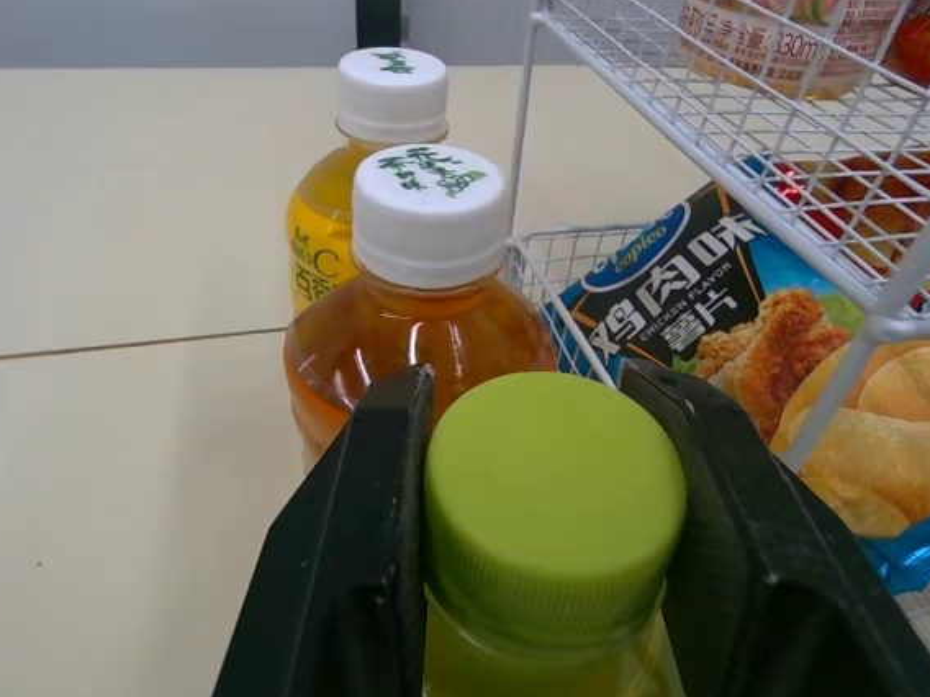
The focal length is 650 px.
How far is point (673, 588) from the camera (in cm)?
7.5
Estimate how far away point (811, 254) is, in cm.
10.7
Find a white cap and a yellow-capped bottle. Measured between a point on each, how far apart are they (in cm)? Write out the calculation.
White cap: at (429, 213), depth ≈ 11.2 cm
Yellow-capped bottle: at (390, 87), depth ≈ 15.9 cm
Offset across the image ≈ 4.1 cm
Depth offset = 15.9 − 11.2 = 4.7 cm
Straight-line distance = √(offset across the image² + depth offset²) = √(4.1² + 4.7²) = 6.2 cm
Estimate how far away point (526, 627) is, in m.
0.068
